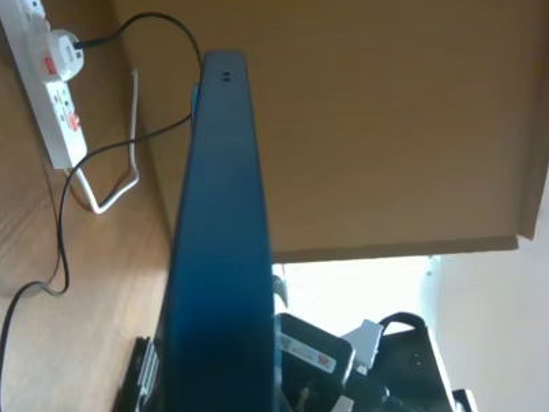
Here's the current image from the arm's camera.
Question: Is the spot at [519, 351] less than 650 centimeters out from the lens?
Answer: Yes

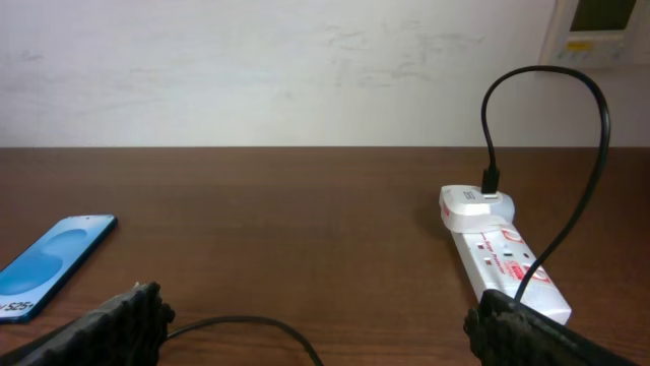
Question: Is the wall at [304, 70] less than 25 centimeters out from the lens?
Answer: No

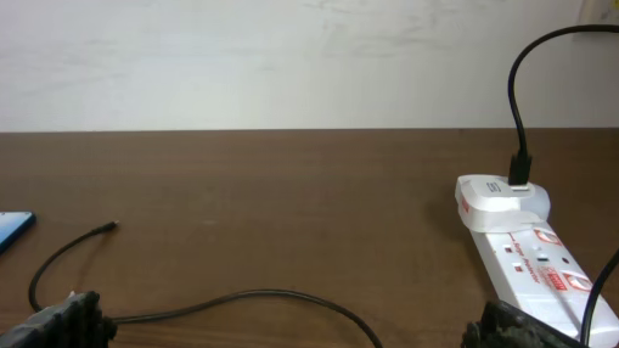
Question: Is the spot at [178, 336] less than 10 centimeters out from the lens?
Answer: No

